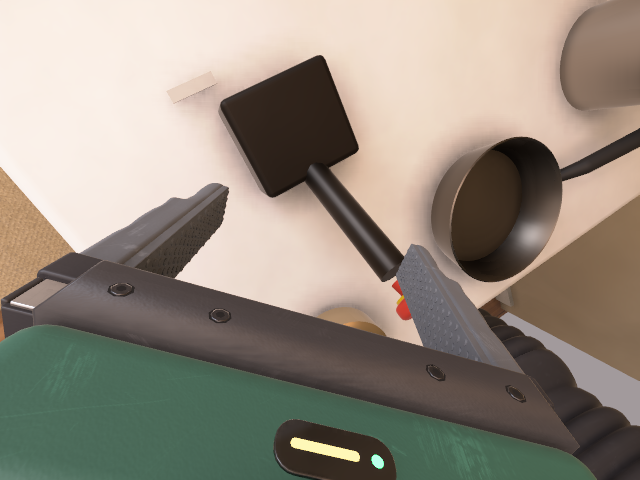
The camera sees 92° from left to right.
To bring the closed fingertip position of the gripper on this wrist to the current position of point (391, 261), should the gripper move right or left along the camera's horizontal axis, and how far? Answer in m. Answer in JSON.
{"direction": "right", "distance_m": 0.055}

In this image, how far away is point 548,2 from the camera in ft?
1.25

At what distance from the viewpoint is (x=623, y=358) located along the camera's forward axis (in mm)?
1138

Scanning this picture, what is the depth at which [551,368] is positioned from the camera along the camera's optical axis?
510mm

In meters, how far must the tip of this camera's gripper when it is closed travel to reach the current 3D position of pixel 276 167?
0.11

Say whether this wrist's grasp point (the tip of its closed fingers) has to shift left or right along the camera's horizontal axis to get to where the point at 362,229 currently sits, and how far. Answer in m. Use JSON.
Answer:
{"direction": "right", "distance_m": 0.035}

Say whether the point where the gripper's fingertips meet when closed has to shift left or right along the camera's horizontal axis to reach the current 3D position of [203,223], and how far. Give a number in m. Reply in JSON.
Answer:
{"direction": "left", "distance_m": 0.053}

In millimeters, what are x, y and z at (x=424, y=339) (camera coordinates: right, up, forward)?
(46, -44, 138)

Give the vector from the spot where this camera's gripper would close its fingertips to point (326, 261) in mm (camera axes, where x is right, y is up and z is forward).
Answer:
(10, -29, 185)

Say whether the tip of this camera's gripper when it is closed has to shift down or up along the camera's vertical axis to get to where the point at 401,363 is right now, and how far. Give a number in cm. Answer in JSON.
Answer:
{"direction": "down", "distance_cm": 3.2}

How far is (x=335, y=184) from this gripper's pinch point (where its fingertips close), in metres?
0.10

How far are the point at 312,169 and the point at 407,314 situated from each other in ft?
0.49

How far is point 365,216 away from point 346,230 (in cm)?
1.9

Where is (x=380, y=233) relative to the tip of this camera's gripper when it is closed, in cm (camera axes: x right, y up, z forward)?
(4.9, 0.1, 6.0)

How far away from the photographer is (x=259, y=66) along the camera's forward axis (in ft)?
0.96

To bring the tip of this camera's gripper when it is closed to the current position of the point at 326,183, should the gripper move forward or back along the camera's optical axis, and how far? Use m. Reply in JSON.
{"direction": "forward", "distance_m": 0.085}

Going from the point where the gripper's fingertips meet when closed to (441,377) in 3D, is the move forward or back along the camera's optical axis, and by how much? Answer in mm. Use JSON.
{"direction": "back", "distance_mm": 115}

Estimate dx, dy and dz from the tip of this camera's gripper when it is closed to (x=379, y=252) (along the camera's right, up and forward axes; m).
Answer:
(0.047, -0.013, 0.050)

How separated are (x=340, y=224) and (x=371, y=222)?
0.086 feet

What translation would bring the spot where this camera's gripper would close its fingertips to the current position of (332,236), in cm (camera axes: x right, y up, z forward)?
(1.6, 0.0, 17.9)
